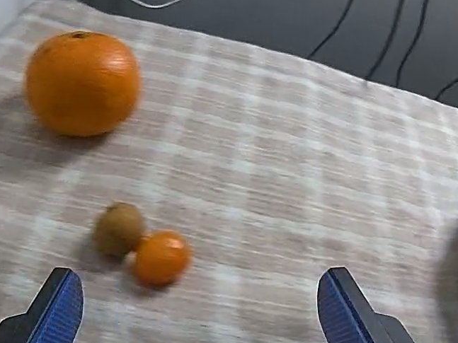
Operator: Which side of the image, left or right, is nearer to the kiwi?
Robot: left
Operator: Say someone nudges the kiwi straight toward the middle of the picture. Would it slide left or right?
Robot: right
